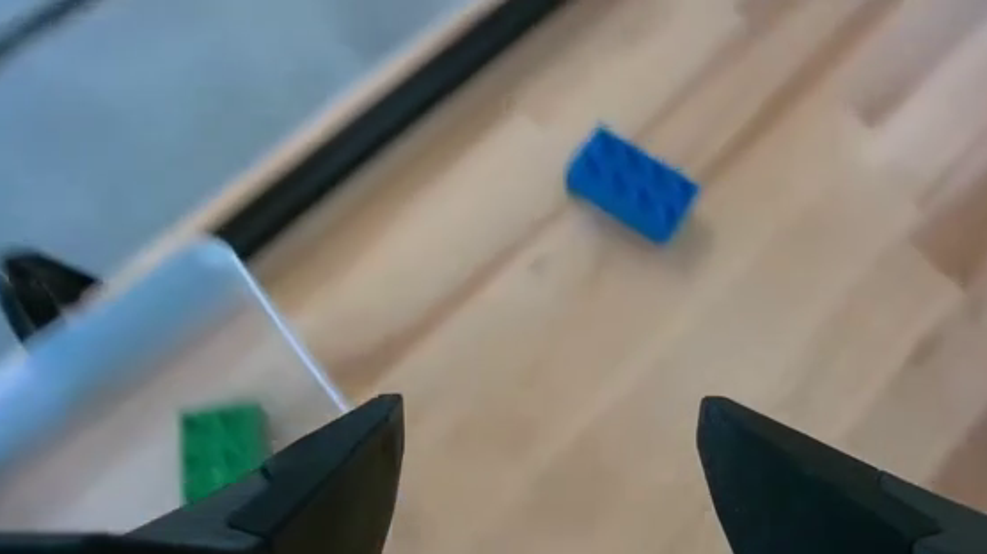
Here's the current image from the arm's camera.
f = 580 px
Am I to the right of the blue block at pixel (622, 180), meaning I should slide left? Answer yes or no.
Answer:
no
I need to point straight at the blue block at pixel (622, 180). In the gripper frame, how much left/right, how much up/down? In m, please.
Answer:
0.047 to the right, 0.024 up
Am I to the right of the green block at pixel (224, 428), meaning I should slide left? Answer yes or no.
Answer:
yes
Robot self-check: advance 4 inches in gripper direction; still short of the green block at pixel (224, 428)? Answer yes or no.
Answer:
yes
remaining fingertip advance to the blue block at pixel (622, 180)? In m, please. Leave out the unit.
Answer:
0.208
